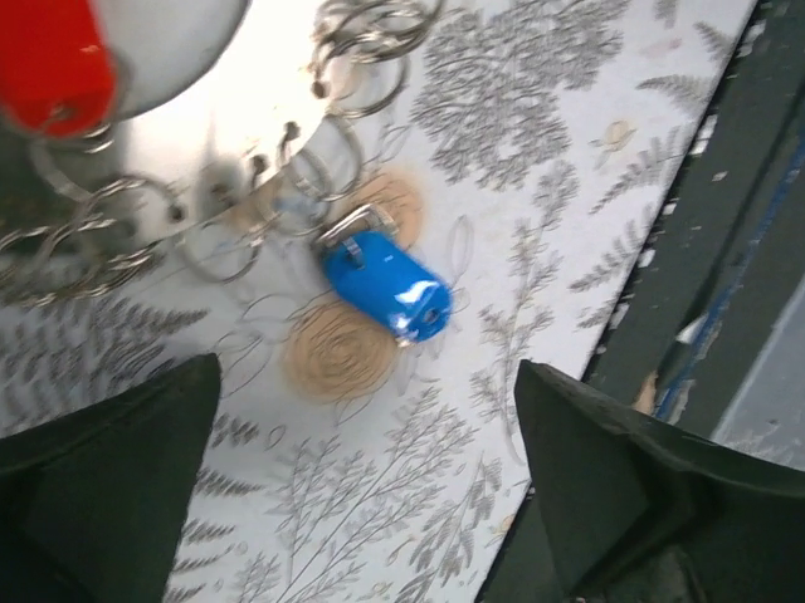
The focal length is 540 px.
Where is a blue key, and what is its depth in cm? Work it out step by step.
Pixel: (379, 279)
Edge pixels: (354, 306), (412, 257)
Apparent span = √((412 - 354)² + (306 - 257)²) = 76 px
Real span ≈ 2.2 cm
Depth = focal length × real span / apparent span = 540 × 2.2 / 76 = 15.6 cm
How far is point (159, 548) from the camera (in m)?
0.112
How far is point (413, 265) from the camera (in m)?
0.156
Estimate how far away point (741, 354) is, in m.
0.271
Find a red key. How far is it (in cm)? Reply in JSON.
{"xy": [34, 37], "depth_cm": 9.7}
